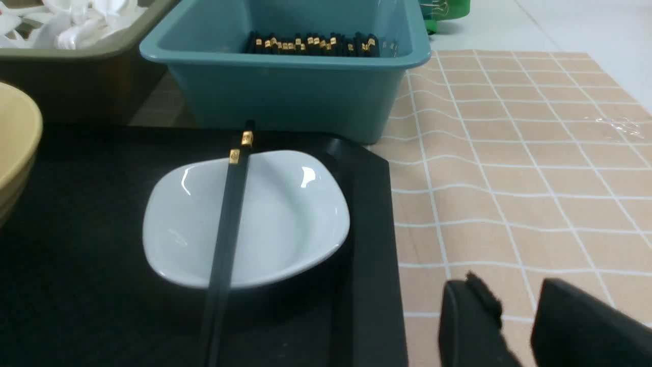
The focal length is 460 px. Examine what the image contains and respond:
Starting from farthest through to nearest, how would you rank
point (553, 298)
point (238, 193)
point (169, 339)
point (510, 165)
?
1. point (510, 165)
2. point (238, 193)
3. point (169, 339)
4. point (553, 298)

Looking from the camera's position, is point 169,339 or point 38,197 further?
point 38,197

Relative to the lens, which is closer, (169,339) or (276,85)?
(169,339)

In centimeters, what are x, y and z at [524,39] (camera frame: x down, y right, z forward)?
(-18.9, 23.4, 57.5)

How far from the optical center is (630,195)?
346mm

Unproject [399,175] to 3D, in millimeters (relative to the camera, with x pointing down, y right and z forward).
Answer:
(-13, 51, 369)

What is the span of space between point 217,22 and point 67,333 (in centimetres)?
34.1

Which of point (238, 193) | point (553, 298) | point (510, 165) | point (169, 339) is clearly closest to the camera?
point (553, 298)

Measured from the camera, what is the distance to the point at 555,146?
1.305 feet

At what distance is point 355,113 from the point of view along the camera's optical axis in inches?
15.13

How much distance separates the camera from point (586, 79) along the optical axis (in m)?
0.491

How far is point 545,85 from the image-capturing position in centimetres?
48.2

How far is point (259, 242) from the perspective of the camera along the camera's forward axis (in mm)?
303

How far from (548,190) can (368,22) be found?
0.314 meters

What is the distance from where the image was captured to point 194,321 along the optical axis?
26.5 cm

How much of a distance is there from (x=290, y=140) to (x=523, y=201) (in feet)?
0.623

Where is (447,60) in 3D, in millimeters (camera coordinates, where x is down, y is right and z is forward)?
(-150, 128, 531)

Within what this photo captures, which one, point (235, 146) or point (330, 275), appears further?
point (235, 146)

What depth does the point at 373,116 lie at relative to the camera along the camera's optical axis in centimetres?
38.7

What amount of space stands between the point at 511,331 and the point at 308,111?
229 millimetres

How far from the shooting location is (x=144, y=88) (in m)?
0.453

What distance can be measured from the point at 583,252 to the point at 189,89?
1.035 feet

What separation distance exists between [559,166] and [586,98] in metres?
0.132
